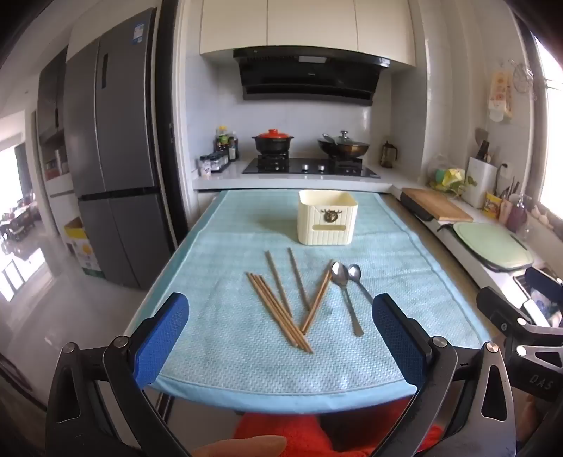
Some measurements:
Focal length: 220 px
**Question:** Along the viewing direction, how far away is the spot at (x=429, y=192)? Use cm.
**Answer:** Looks like 86.8 centimetres.

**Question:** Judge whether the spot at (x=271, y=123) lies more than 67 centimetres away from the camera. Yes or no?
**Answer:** yes

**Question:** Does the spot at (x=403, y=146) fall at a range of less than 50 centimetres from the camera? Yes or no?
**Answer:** no

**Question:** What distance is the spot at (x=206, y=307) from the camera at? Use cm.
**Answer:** 41.7 centimetres from the camera.

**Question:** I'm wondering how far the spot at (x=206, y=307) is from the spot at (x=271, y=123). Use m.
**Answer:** Approximately 1.368 metres.

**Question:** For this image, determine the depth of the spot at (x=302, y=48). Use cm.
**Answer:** Around 87.8 centimetres.

